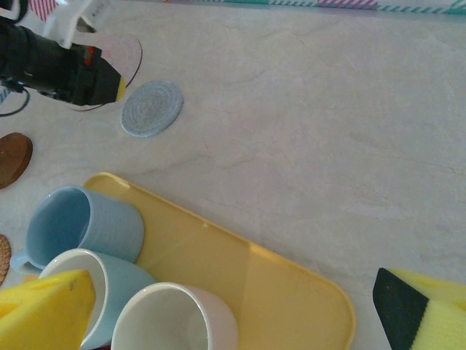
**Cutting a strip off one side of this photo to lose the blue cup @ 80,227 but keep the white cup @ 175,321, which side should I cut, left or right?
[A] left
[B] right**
A

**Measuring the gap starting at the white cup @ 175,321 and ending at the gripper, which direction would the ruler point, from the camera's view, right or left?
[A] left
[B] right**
B

